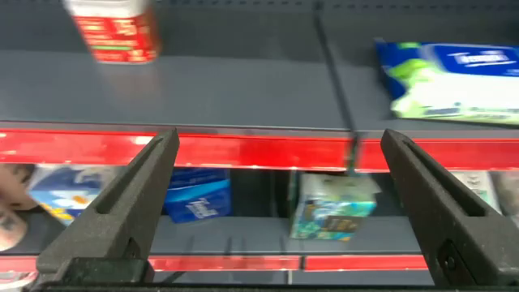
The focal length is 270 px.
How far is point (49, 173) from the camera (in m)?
0.464
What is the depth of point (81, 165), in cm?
46.9
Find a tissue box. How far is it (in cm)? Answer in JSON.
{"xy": [337, 202], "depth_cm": 44.9}
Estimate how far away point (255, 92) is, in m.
0.309
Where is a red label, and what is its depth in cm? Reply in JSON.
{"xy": [122, 39], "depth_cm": 30.9}
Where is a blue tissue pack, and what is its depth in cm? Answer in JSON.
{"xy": [197, 201], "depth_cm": 55.1}
